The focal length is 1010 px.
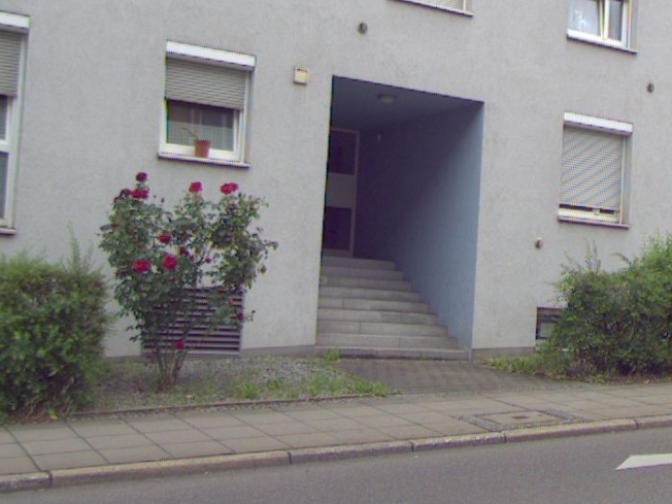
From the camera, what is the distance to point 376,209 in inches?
686

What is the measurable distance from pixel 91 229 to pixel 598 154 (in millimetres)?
8110

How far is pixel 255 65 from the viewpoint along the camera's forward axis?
13283 mm

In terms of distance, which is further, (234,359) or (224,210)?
(234,359)

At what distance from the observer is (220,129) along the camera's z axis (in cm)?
1333

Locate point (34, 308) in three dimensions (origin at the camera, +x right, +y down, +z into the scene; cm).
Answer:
(-275, 50, 962)

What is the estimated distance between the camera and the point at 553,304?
1319cm

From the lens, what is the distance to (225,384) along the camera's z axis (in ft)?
35.8

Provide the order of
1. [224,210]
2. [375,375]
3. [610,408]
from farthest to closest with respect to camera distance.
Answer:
[375,375] → [224,210] → [610,408]

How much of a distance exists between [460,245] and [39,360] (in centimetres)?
713

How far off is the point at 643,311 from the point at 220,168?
574 cm

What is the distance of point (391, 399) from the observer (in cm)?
1053

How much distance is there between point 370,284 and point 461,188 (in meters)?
2.09

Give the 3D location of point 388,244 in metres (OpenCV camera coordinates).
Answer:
(0.90, -0.11, 17.03)

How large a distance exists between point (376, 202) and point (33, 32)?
707 cm

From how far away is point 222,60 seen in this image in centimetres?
1320

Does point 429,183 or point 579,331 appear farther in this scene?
point 429,183

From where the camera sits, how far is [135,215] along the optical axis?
11481 millimetres

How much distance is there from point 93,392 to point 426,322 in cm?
619

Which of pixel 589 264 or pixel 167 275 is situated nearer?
pixel 167 275

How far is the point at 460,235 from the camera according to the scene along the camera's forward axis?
15023 millimetres

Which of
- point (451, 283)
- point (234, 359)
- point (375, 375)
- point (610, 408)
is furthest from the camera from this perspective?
point (451, 283)

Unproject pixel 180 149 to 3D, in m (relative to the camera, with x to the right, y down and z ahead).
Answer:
(-1.91, -1.23, 12.85)
